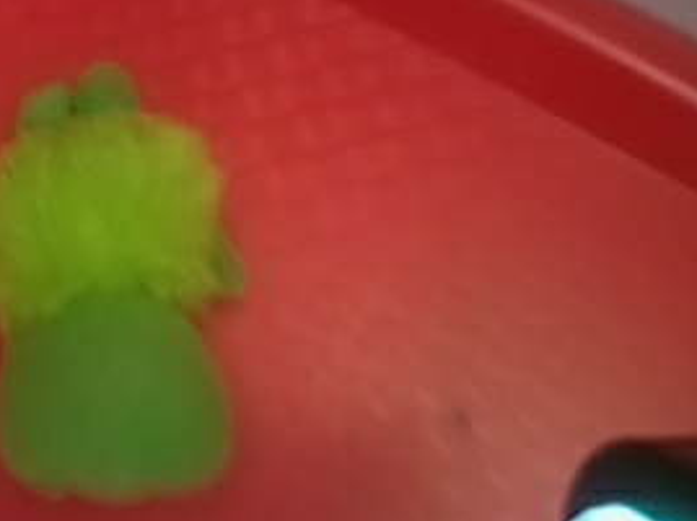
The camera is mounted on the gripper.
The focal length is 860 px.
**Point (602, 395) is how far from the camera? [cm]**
It's about 16.0 centimeters away.

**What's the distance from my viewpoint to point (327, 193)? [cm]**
Estimated at 16.2 centimeters.

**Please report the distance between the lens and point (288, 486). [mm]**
152 millimeters from the camera.

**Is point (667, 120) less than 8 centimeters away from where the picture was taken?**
No

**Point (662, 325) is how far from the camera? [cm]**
Somewhere near 16.3 centimeters.

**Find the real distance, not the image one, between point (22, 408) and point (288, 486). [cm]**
Roughly 5.0 centimeters.

